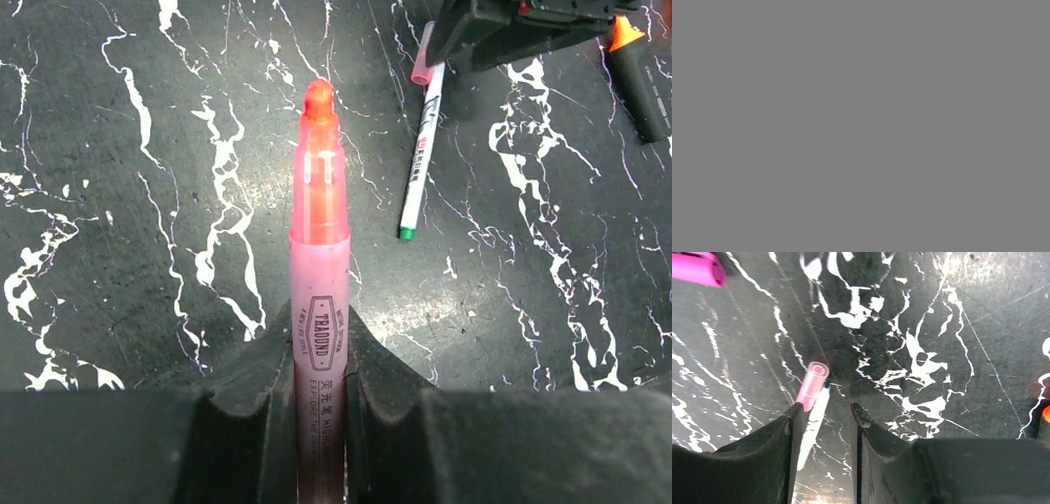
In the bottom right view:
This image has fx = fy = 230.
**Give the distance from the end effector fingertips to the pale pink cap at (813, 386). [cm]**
Approximately 1.6 cm

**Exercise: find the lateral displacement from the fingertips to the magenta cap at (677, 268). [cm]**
Left: 6.6 cm

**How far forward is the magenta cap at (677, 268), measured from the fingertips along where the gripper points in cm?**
Approximately 2.6 cm

